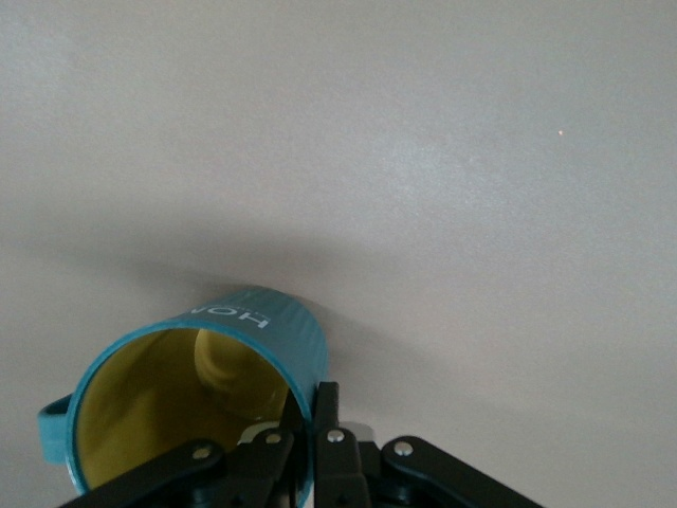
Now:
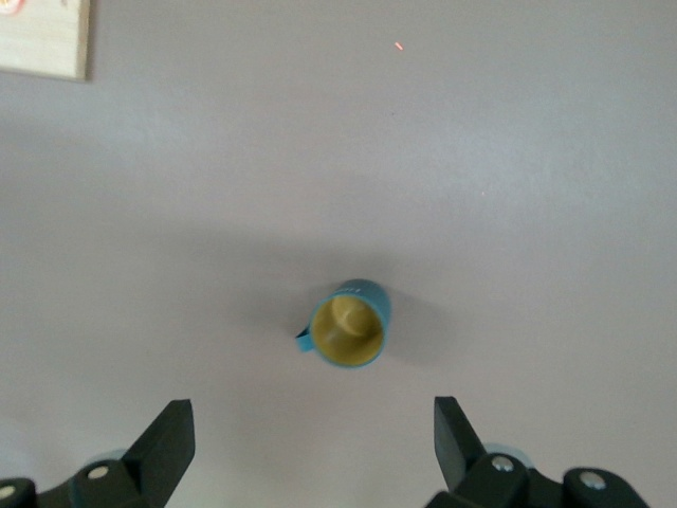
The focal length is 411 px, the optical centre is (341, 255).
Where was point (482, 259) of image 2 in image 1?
[534, 270]
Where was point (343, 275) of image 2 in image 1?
[227, 271]
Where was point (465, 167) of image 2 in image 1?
[529, 64]
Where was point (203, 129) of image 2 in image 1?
out of view
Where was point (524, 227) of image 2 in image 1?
[626, 211]
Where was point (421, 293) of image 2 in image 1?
[396, 329]
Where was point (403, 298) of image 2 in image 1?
[356, 336]
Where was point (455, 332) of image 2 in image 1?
[455, 417]
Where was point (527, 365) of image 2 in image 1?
[586, 493]
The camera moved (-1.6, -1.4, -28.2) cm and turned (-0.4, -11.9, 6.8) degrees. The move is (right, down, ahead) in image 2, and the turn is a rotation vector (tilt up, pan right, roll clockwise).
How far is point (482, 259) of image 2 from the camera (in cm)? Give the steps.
In image 1: (534, 270)
Lens distortion: small
Corrected for the turn = (534, 270) rotated by (0.4, 11.9, -6.8) degrees = (651, 237)
Shift in x = 651 - 482 = 169 px
Pixels from centre = 651 - 341 = 310 px
Depth = (focal length * move right - pixels from centre * move ahead) / shift = (411 * (-1.6) - 310 * (-28.2)) / 169 = (-657.6 - (-8742)) / 169 = 8084.4 / 169 = 47.8 cm
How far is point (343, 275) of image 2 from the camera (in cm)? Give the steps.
In image 1: (227, 271)
Lens distortion: small
Corrected for the turn = (227, 271) rotated by (0.4, 11.9, -6.8) degrees = (317, 276)
Shift in x = 317 - 343 = -26 px
Pixels from centre = 317 - 341 = -24 px
Depth = (focal length * move right - pixels from centre * move ahead) / shift = (411 * (-1.6) - (-24) * (-28.2)) / (-26) = (-657.6 - 676.8) / (-26) = -1334.4 / (-26) = 51.3 cm
